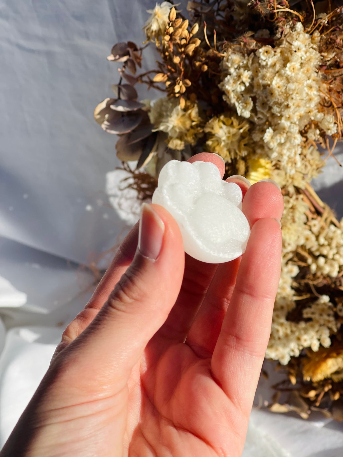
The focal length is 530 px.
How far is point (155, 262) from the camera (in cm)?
16.1
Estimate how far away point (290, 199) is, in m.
0.25
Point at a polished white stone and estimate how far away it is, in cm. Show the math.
Position in the image: (203, 210)
Opposite edges: (170, 161), (236, 257)
Size in the image = sqrt((236 - 170)**2 + (257 - 161)**2) = 116 px
Actual size ~ 4.1 cm
Depth = focal length * actual size / size in the image = 530 * 4.1 / 116 = 18.7 cm
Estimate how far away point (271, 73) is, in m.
0.21
